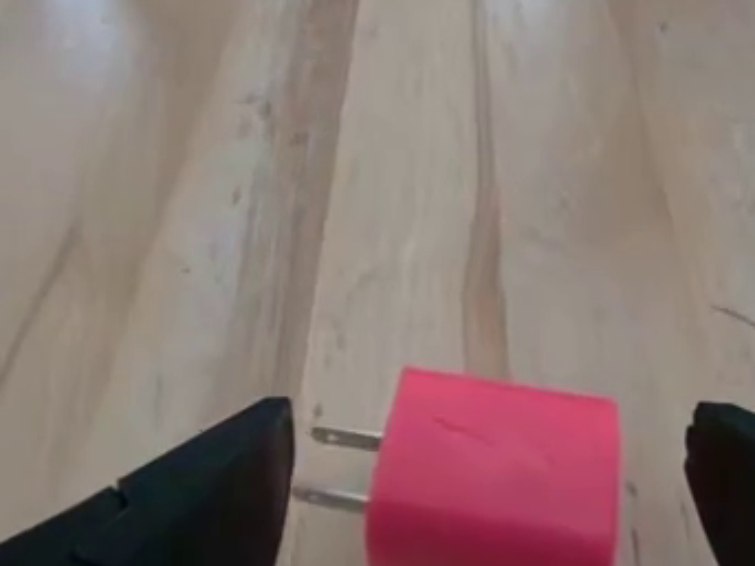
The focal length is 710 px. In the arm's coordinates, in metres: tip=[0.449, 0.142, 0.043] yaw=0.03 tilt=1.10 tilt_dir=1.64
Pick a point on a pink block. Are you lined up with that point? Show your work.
Pink block: at (494, 490)
Going straight down, the gripper lands at: (485, 426)
Error right in the image ≈ 0.001 m
Error up in the image ≈ -0.009 m
Image right, in the arm's axes = (cos(yaw), sin(yaw)) = (cos(0.03), sin(0.03)) = (1.000, 0.030)
Image up, in the arm's axes = (-sin(yaw), cos(yaw)) = (-0.030, 1.000)
Move = error right * image right + error up * image up = 0.001 * (1.000, 0.030) + (-0.009) * (-0.030, 1.000) = (0.001, -0.009) m
Target = tip + move = (0.449, 0.142) + (0.001, -0.009) = (0.450, 0.133) m
Distance to move = sqrt(0.001^2 + (-0.009)^2) = 0.009 m
Lined up (within 0.02 m)? 0.009 < 0.02, so yes
